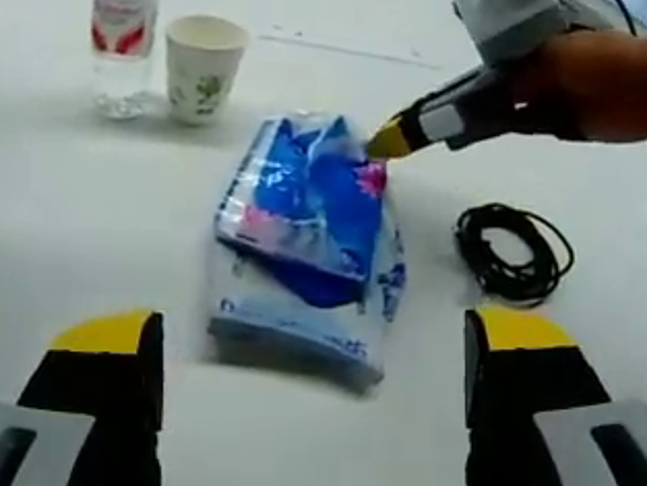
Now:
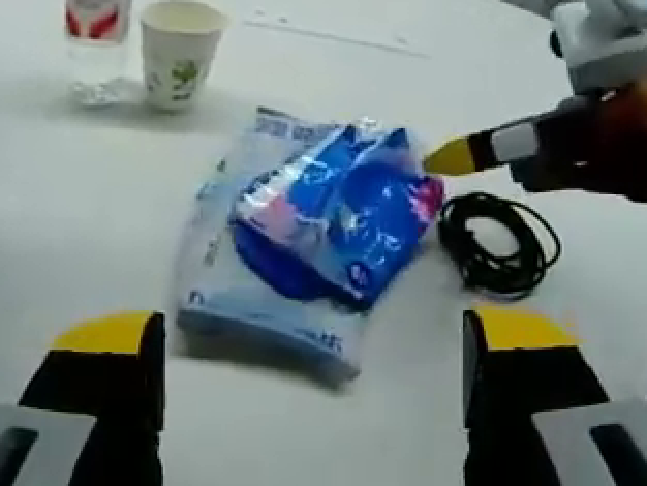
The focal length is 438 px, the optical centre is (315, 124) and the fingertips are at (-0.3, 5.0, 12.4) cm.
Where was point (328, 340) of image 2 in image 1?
[353, 346]
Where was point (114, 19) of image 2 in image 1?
[140, 34]
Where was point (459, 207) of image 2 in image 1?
[475, 218]
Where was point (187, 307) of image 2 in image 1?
[218, 314]
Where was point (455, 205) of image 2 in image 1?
[472, 216]
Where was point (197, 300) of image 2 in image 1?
[228, 308]
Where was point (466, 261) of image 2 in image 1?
[483, 270]
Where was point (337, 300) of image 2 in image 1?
[360, 306]
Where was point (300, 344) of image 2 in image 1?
[328, 350]
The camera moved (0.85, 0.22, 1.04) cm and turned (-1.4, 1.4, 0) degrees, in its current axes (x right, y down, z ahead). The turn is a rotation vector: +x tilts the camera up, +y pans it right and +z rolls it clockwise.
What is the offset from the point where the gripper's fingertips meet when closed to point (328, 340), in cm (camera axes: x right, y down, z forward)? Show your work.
Match in image 1: (353, 346)
Lens distortion: too large to triangulate
Depth by eye ≈ 22.1 cm
Right of the camera ≈ 0.7 cm
Down from the camera ≈ 11.9 cm
From the fingertips = (right, down, depth) - fingertips = (0.7, 11.9, 22.1) - (-0.3, 5.0, 12.4) = (1.0, 6.9, 9.7) cm
Between the fingers? no
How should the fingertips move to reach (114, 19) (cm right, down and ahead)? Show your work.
Match in image 1: (140, 34)
Lens distortion: too large to triangulate
Depth by eye ≈ 29.6 cm
Right of the camera ≈ -15.0 cm
Down from the camera ≈ -7.8 cm
From the fingertips = (right, down, depth) - fingertips = (-15.0, -7.8, 29.6) - (-0.3, 5.0, 12.4) = (-14.7, -12.8, 17.2) cm
Between the fingers? no
